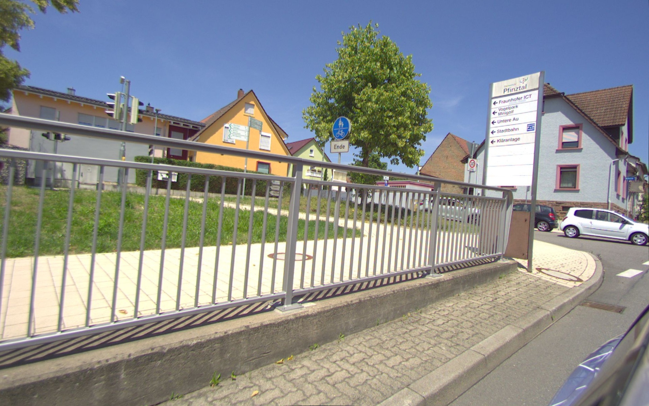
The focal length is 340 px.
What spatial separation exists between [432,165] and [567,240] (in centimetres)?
2977

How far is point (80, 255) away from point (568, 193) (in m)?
28.3

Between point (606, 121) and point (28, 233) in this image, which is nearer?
point (28, 233)

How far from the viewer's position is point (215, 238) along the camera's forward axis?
21.7 ft

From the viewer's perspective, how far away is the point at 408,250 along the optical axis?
6755 mm

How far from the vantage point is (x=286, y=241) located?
23.4ft

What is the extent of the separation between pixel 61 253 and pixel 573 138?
1156 inches

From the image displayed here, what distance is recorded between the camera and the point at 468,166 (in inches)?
618

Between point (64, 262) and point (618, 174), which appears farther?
point (618, 174)

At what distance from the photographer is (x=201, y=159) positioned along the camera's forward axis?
2853 cm

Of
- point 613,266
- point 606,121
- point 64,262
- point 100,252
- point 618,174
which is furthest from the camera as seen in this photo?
point 606,121

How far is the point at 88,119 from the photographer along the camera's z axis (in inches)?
1039

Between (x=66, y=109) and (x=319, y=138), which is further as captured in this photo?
(x=66, y=109)

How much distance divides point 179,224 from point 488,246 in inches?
234

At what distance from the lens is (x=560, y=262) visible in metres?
7.60

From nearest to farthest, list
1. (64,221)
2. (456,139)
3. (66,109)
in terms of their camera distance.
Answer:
1. (64,221)
2. (66,109)
3. (456,139)

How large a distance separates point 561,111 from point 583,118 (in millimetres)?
1516

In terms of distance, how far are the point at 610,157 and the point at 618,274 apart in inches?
781

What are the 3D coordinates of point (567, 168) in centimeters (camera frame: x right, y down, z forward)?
(1772, -208, 2401)

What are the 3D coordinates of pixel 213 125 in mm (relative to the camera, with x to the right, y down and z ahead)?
(-9258, -6134, 29060)

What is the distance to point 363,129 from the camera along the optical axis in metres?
13.3

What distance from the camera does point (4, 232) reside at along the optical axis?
5143 mm

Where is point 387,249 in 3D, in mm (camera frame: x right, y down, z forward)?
(1352, 971, 6725)
